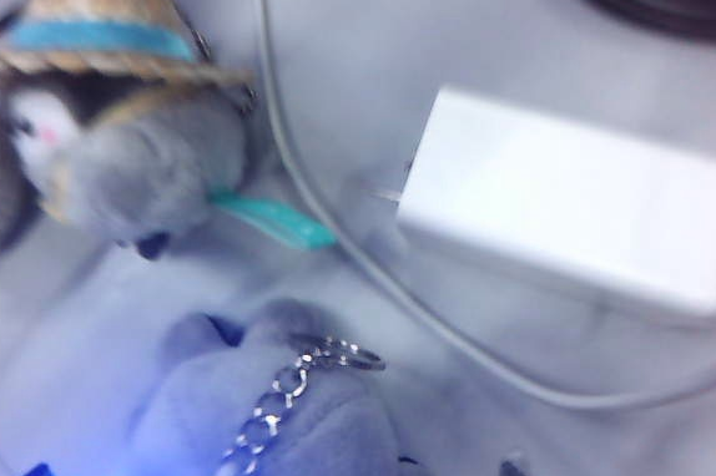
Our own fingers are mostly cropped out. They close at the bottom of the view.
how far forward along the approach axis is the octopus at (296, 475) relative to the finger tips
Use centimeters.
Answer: Around 0.6 cm forward.
